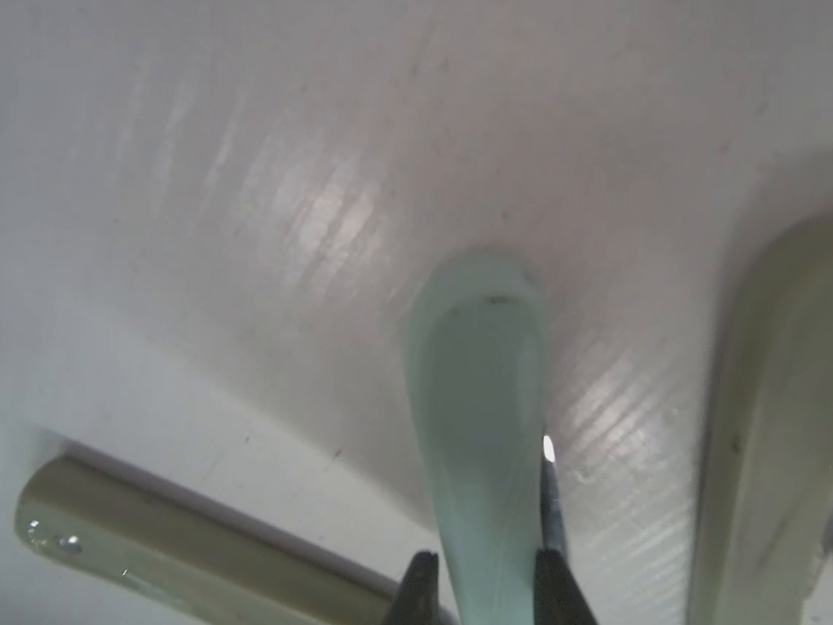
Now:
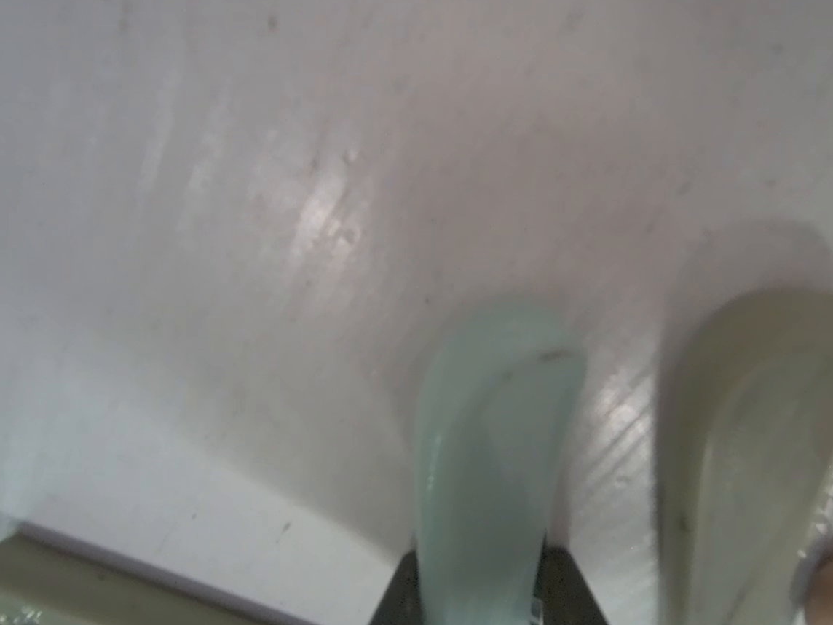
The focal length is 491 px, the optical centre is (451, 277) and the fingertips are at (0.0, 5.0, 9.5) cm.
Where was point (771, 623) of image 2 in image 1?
[805, 561]
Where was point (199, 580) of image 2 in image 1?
[242, 511]
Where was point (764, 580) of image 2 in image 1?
[805, 510]
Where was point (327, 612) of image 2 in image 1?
[364, 549]
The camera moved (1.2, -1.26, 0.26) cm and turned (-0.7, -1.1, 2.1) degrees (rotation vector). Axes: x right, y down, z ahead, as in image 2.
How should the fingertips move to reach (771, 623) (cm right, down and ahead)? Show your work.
In image 1: (805, 561)
Lens distortion: small
Corrected for the turn = (805, 561) rotated by (0.7, 1.1, -2.1) degrees = (827, 544)
Parallax in y = 544 - 623 = -79 px
Pixels from centre = 544 - 277 = 267 px
Depth = (focal length × move down - pixels from centre × move ahead) / parallax = (491 × (-1.26) - 267 × 0.26) / (-79) = (-618.66 - 69.42) / (-79) = -688.08 / (-79) = 8.7 cm
Right of the camera ≈ 5.7 cm
Down from the camera ≈ 5.7 cm
From the fingertips = (right, down, depth) - fingertips = (5.7, 5.7, 8.7) - (0.0, 5.0, 9.5) = (5.7, 0.7, -0.8) cm
Between the fingers? no
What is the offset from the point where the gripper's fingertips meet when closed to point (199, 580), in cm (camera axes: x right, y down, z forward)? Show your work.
In image 1: (242, 511)
Lens distortion: small
Corrected for the turn = (242, 511) rotated by (0.7, 1.1, -2.1) degrees = (263, 509)
Parallax in y = 509 - 580 = -71 px
Pixels from centre = 509 - 277 = 232 px
Depth = (focal length × move down - pixels from centre × move ahead) / parallax = (491 × (-1.26) - 232 × 0.26) / (-71) = (-618.66 - 60.32) / (-71) = -678.98 / (-71) = 9.6 cm
Right of the camera ≈ -5.0 cm
Down from the camera ≈ 5.5 cm
From the fingertips = (right, down, depth) - fingertips = (-5.0, 5.5, 9.6) - (0.0, 5.0, 9.5) = (-5.0, 0.5, 0.1) cm
Between the fingers? maybe
